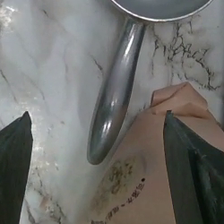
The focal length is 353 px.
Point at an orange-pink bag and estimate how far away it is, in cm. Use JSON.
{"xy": [154, 219], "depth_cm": 17.0}
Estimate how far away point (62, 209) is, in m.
0.271
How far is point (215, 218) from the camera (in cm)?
7.5
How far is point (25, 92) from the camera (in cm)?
25.2
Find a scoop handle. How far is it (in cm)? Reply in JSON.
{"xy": [114, 89], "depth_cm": 21.0}
